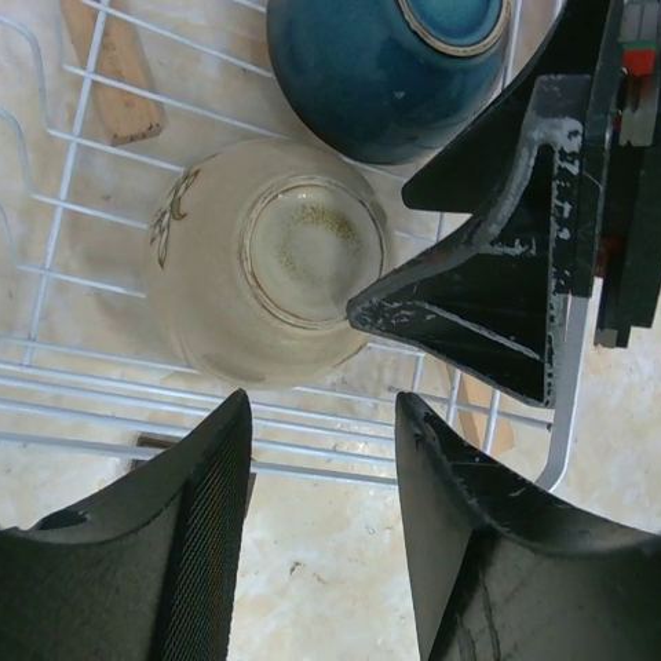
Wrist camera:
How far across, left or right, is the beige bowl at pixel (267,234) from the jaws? 2.1 centimetres to the left
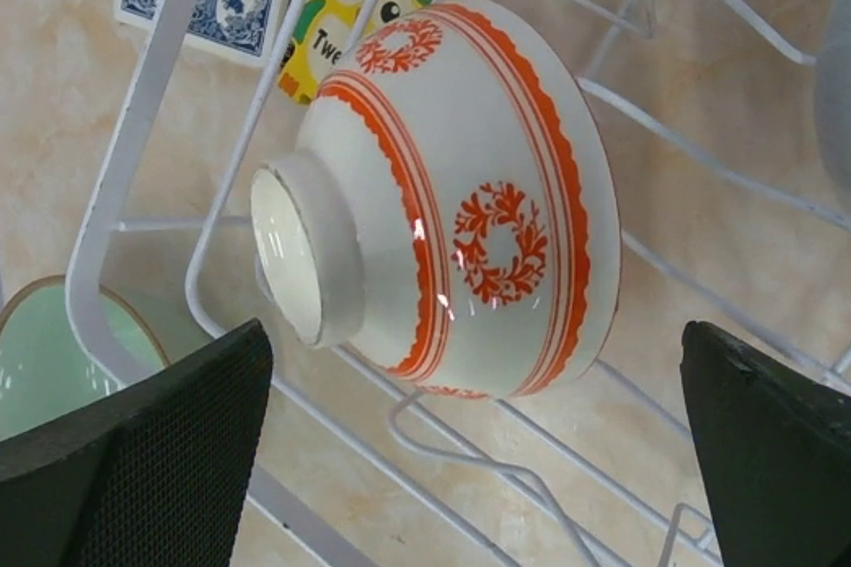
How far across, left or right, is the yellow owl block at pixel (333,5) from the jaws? 5.4 centimetres to the left
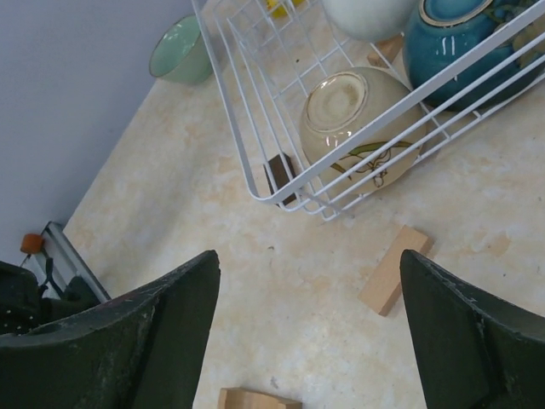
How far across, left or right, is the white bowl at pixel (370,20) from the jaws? 5.5 centimetres to the right
